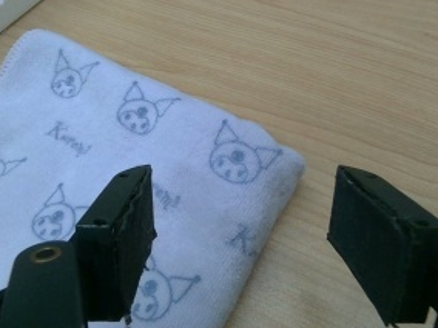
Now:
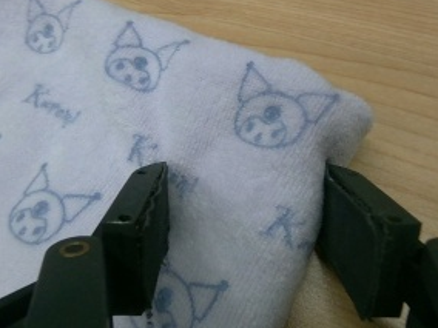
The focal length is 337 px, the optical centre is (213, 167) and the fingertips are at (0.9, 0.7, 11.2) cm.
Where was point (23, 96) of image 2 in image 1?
[47, 129]
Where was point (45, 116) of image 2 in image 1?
[63, 146]
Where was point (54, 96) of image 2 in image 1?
[71, 132]
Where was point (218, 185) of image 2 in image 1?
[197, 205]
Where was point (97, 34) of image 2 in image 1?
[111, 90]
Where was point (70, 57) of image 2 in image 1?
[86, 103]
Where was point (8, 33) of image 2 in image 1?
[38, 79]
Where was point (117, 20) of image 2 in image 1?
[127, 81]
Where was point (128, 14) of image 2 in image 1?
[135, 76]
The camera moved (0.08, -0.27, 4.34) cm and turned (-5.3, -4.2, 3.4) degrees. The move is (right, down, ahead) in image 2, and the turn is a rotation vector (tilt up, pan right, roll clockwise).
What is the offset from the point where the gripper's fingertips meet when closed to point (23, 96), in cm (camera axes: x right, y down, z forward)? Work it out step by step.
In image 1: (47, 129)
Lens distortion: small
With the camera's turn undone = (47, 129) rotated by (5.3, 4.2, -3.4) degrees = (72, 108)
Shift in x = 72 - 23 = 49 px
Pixels from centre = 72 - 213 = -141 px
Depth = (focal length * move right - pixels from centre * move ahead) / shift = (337 * 0.08 - (-141) * 4.34) / 49 = (26.96 - (-611.94)) / 49 = 638.9 / 49 = 13.0 cm
Right of the camera = (x - centre x) * depth / focal length = (23 - 213) * 13.0 / 337 = -7.3 cm
Down from the camera = (y - centre y) * depth / focal length = (96 - 167) * 13.0 / 337 = -2.7 cm
From the fingertips = (right, down, depth) - fingertips = (-7.3, -2.7, 13.0) - (0.9, 0.7, 11.2) = (-8.2, -3.4, 1.8) cm
Between the fingers? no
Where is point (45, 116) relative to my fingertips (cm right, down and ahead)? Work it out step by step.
In image 1: (63, 146)
Lens distortion: small
With the camera's turn undone = (63, 146) rotated by (5.3, 4.2, -3.4) degrees = (89, 124)
Shift in x = 89 - 45 = 44 px
Pixels from centre = 89 - 213 = -124 px
Depth = (focal length * move right - pixels from centre * move ahead) / shift = (337 * 0.08 - (-124) * 4.34) / 44 = (26.96 - (-538.16)) / 44 = 565.12 / 44 = 12.8 cm
Right of the camera = (x - centre x) * depth / focal length = (45 - 213) * 12.8 / 337 = -6.4 cm
Down from the camera = (y - centre y) * depth / focal length = (116 - 167) * 12.8 / 337 = -1.9 cm
From the fingertips = (right, down, depth) - fingertips = (-6.4, -1.9, 12.8) - (0.9, 0.7, 11.2) = (-7.3, -2.6, 1.6) cm
Between the fingers? no
